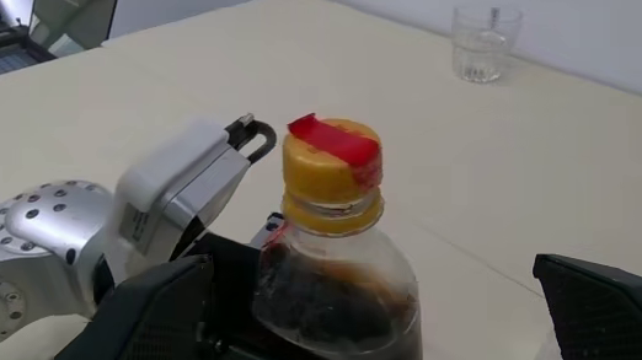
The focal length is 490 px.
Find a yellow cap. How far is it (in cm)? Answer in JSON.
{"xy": [331, 176], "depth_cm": 12.7}
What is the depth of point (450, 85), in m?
0.61
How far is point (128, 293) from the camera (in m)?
0.08
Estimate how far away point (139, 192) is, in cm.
15.6
